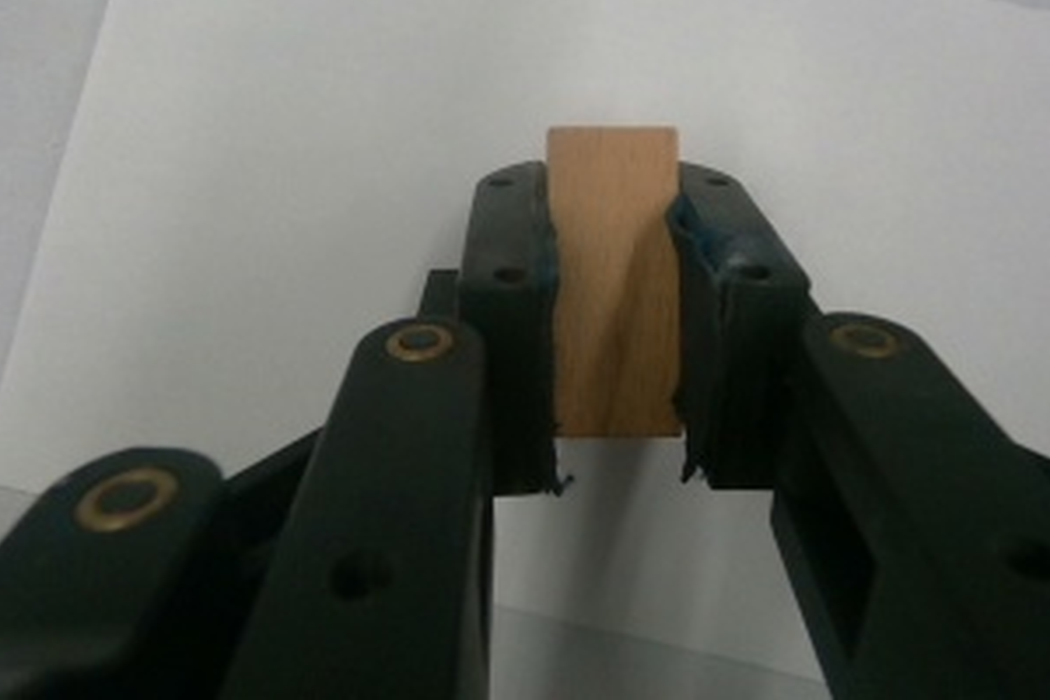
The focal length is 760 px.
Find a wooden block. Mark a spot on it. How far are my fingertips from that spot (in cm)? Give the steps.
Where the fingertips would meet: at (597, 247), depth ~ 10.8 cm
Wooden block: at (610, 166), depth ~ 9.7 cm
Forward = object depth - fingertip depth = 9.7 - 10.8 = -1.1 cm
Right of the fingertips ~ 0.1 cm
Down from the fingertips ~ -1.0 cm
Straight-line distance = sqrt(forward**2 + right**2 + down**2) = sqrt((-1.1)**2 + 0.1**2 + (-1.0)**2) = 1.5 cm
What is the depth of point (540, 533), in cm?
10.6
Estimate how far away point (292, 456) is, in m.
0.073
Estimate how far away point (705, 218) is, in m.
0.090
